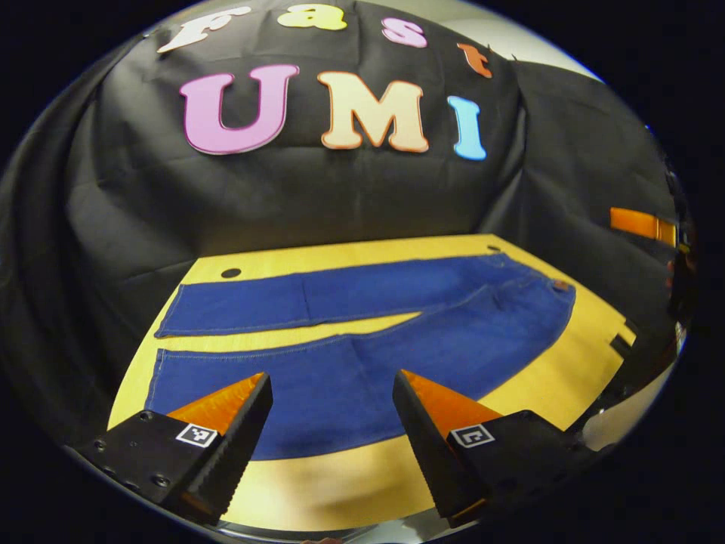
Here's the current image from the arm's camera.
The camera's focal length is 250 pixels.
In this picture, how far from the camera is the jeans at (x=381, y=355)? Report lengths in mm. 303
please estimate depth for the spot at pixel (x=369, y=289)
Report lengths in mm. 464
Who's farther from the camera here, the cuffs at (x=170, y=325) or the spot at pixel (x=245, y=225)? spot at pixel (x=245, y=225)
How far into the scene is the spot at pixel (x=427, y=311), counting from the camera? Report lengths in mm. 400
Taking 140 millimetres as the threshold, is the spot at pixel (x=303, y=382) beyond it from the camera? yes
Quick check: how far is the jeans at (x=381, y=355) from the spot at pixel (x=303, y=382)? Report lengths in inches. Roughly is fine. 4
